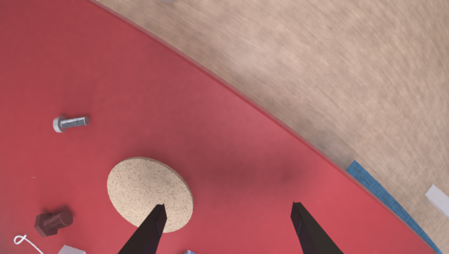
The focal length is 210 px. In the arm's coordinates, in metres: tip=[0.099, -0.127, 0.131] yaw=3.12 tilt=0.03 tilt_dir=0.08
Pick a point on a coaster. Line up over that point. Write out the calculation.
Coaster: at (148, 190)
Spot straight below the gripper: (229, 181)
Gap right in the picture ≈ -0.073 m
Gap up in the picture ≈ -0.010 m
Picture right, in the arm's axes = (cos(yaw), sin(yaw)) = (cos(3.12), sin(3.12)) = (-1.000, 0.022)
Picture up, in the arm's axes = (-sin(yaw), cos(yaw)) = (-0.022, -1.000)
Move = gap right × picture right + gap up × picture up = -0.073 × (-1.000, 0.022) + (-0.010) × (-0.022, -1.000) = (0.073, 0.008) m
Goal = tip + move = (0.099, -0.127) + (0.073, 0.008) = (0.172, -0.119) m
Distance to move = √(0.073² + 0.008²) = 0.073 m
Lined up already (within 0.02 m)? 0.073 ≥ 0.02, so no
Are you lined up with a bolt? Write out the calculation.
Bolt: at (64, 123)
Spot straight below the gripper: (229, 181)
Gap right in the picture ≈ -0.147 m
Gap up in the picture ≈ 0.058 m
Picture right, in the arm's axes = (cos(yaw), sin(yaw)) = (cos(3.12), sin(3.12)) = (-1.000, 0.022)
Picture up, in the arm's axes = (-sin(yaw), cos(yaw)) = (-0.022, -1.000)
Move = gap right × picture right + gap up × picture up = -0.147 × (-1.000, 0.022) + 0.058 × (-0.022, -1.000) = (0.146, -0.061) m
Goal = tip + move = (0.099, -0.127) + (0.146, -0.061) = (0.245, -0.188) m
Distance to move = √(0.146² + (-0.061)²) = 0.158 m
Lined up (within 0.02 m)? 0.158 ≥ 0.02, so no
